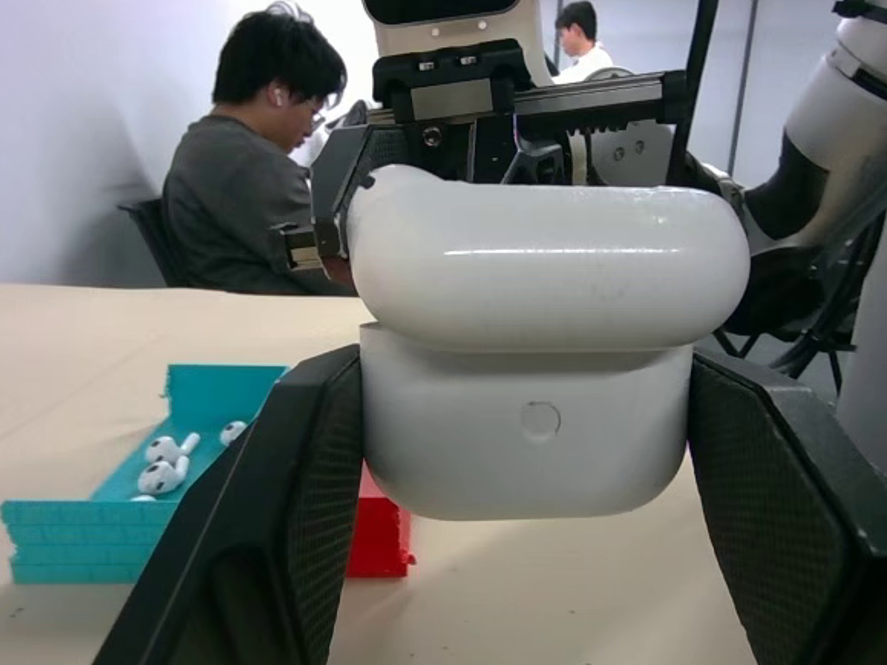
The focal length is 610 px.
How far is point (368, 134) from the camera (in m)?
0.154
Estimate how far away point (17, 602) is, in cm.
23.4
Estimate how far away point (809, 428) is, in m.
0.069
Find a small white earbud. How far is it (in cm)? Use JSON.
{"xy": [163, 478], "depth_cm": 29.9}
